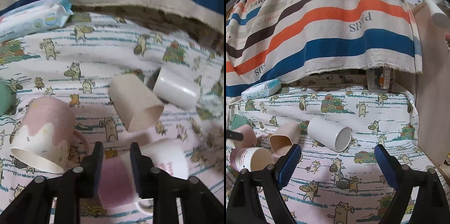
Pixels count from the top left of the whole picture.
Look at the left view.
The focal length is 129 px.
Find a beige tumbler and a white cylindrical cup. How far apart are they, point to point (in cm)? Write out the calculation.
Beige tumbler: at (134, 104), depth ≈ 20.5 cm
White cylindrical cup: at (176, 91), depth ≈ 27.1 cm
Gap across the image ≈ 11.6 cm
Depth gap = 27.1 - 20.5 = 6.6 cm
Total distance = sqrt(gap across the image^2 + depth gap^2) = sqrt(11.6^2 + 6.6^2) = 13.3 cm
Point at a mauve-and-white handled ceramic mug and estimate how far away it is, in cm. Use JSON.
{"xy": [117, 183], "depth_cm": 11.6}
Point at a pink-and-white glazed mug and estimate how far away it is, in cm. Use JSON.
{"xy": [46, 127], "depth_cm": 13.7}
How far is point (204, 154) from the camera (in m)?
0.220
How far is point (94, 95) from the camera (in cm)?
29.6
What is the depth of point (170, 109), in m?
0.303
